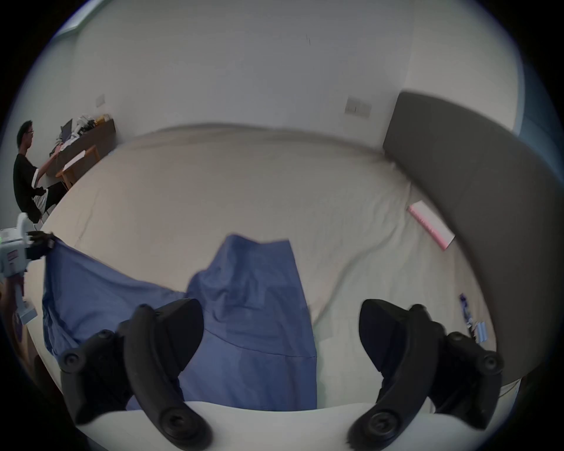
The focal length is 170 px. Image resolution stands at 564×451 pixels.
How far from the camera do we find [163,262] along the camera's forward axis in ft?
0.912

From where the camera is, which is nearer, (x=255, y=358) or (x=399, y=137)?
(x=255, y=358)

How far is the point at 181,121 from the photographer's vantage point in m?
0.907

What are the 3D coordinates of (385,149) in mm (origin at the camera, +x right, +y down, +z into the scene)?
(713, -526, 926)

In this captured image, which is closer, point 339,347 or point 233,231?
point 339,347

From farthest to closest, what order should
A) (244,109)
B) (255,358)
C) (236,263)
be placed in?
(244,109) > (236,263) > (255,358)

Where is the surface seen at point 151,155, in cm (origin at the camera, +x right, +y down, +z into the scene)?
(-65.7, -35.3, 61.5)

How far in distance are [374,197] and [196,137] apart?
929 mm

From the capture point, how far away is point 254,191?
461 mm

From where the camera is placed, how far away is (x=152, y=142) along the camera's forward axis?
74.4cm

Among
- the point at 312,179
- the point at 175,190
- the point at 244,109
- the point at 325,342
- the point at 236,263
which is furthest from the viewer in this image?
the point at 244,109

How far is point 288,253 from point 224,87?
1094 millimetres

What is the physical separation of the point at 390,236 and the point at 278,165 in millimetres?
442

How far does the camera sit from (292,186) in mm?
497

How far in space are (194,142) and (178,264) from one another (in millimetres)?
713

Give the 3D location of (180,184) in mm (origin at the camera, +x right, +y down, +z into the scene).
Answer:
(-326, -134, 460)

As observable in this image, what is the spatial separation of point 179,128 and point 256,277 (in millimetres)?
1226

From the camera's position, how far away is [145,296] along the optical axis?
8.77 inches

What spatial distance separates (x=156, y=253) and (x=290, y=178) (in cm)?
43.9

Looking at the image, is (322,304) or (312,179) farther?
(312,179)

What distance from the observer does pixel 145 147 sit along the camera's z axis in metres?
0.694

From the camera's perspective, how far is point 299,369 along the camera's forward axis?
0.184 meters

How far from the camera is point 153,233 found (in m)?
0.321
